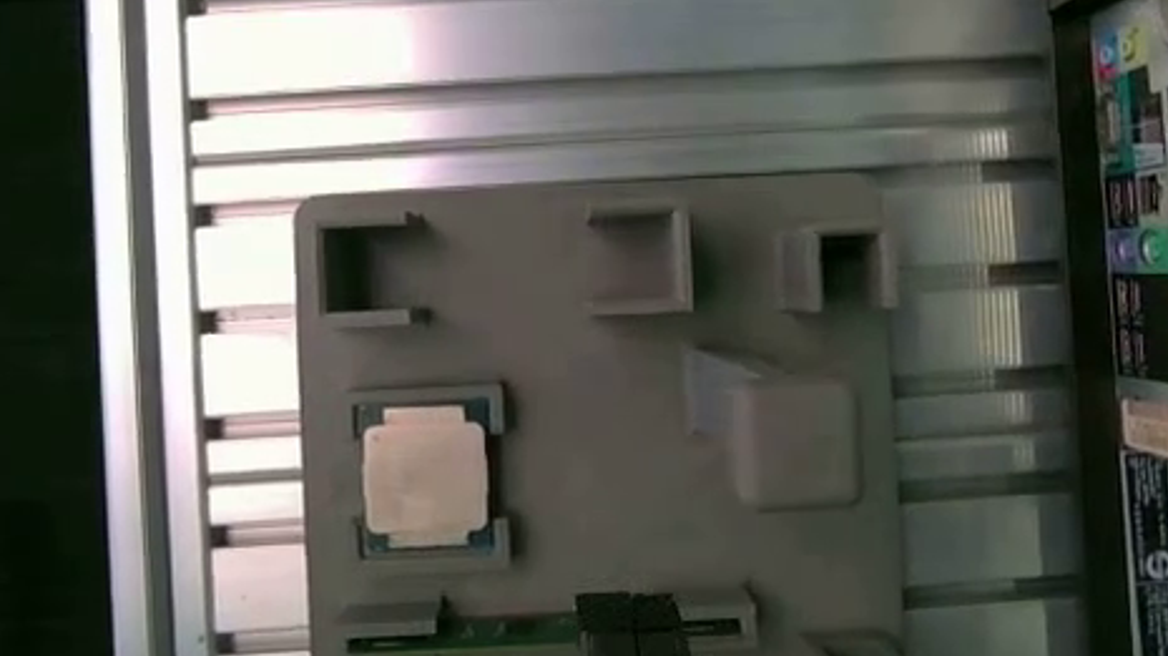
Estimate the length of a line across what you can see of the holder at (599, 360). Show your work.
True span ~ 21.9 cm
Edge pixels: (301, 477), (893, 449)
Span in pixels = sqrt((893 - 301)**2 + (477 - 449)**2) = 593 px
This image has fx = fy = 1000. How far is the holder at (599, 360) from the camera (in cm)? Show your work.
Distance = focal length * true span / span in pixels = 1000 * 21.9 / 593 = 36.9 cm
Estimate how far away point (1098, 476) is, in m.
0.36
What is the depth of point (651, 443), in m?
0.37
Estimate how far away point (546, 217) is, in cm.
37.0
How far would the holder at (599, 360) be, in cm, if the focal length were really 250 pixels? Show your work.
Distance = focal length * true span / span in pixels = 250 * 21.9 / 593 = 9.2 cm
